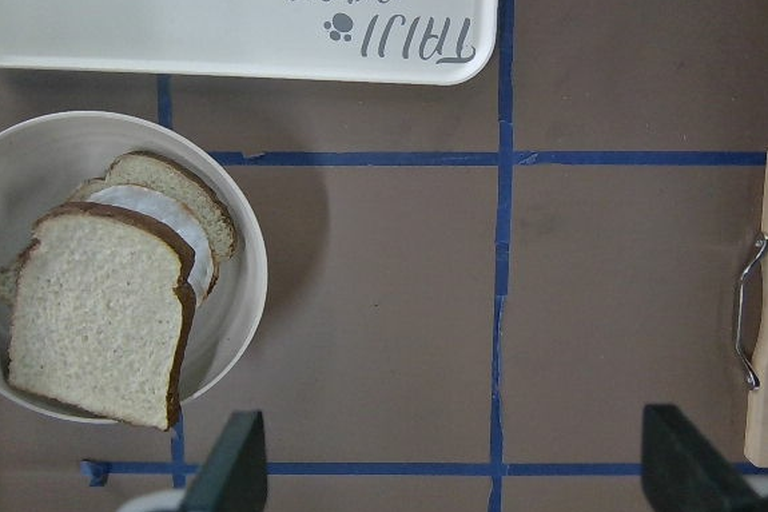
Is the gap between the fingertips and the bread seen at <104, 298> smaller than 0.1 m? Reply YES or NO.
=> NO.
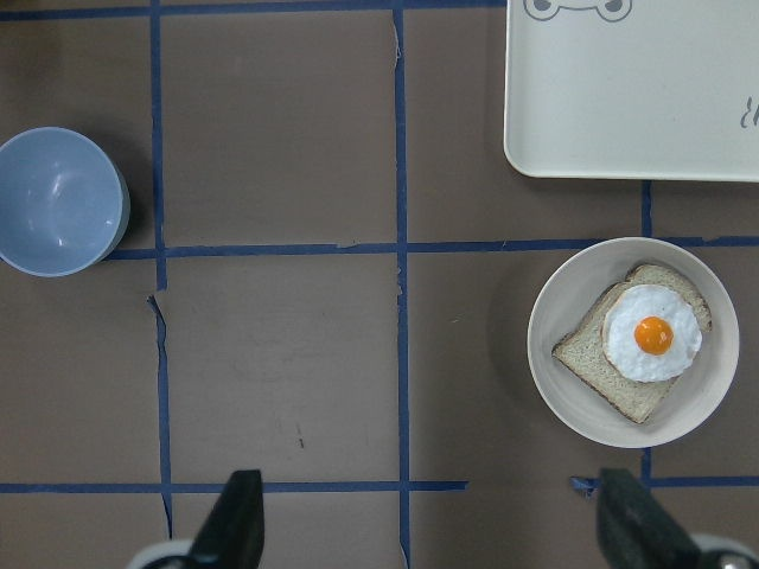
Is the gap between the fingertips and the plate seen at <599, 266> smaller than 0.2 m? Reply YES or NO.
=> NO.
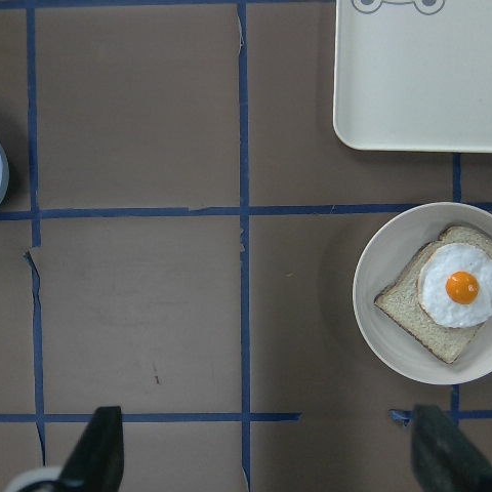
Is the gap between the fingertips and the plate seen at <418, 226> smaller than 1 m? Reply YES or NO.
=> YES.
